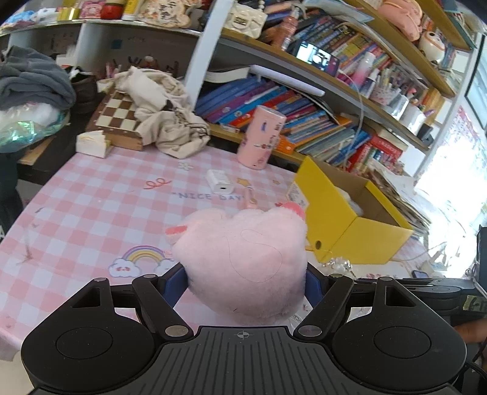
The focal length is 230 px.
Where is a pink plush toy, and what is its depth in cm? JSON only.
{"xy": [243, 258], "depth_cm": 11.6}
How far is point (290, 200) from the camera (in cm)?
53.3
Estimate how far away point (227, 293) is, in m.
0.116
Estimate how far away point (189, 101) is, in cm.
54.3
